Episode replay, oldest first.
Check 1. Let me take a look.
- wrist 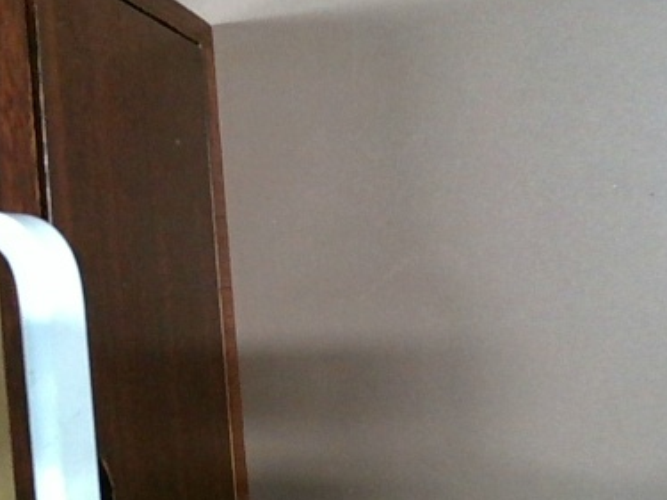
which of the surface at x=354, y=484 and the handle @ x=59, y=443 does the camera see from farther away Probably the surface at x=354, y=484.
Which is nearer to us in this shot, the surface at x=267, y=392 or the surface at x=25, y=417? The surface at x=25, y=417, it seems.
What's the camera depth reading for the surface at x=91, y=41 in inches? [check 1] Somewhere near 8.4 inches.
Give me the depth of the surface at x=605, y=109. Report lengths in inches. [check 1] I'd estimate 9.8 inches.
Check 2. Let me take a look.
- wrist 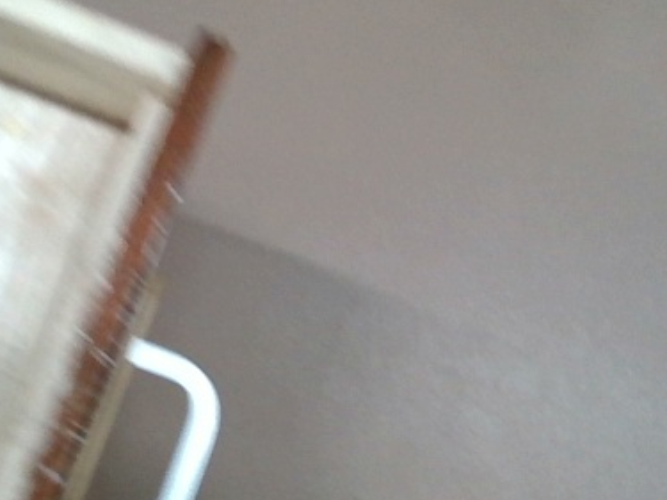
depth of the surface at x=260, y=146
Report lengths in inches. 14.4 inches or so.
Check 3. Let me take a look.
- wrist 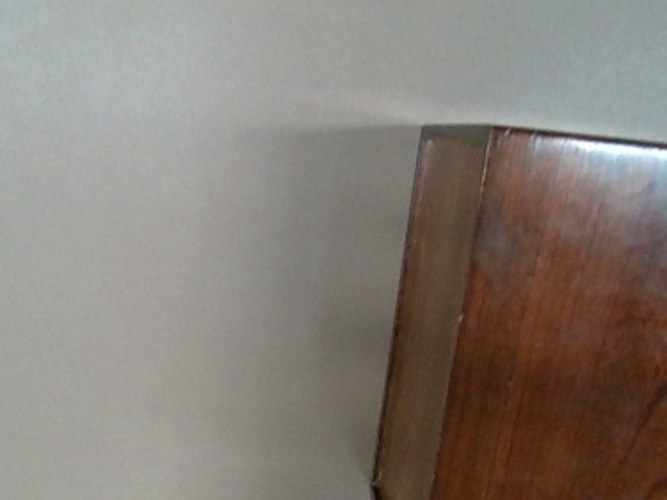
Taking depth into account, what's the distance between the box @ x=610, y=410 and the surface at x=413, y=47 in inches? Around 13.0 inches.
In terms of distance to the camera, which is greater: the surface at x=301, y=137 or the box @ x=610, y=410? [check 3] the surface at x=301, y=137
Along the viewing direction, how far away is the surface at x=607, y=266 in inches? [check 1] The depth is 9.8 inches.
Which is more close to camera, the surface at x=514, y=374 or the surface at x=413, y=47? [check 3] That's the surface at x=514, y=374.
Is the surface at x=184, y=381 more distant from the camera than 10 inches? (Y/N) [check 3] Y
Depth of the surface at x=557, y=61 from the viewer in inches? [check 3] 23.8 inches from the camera.
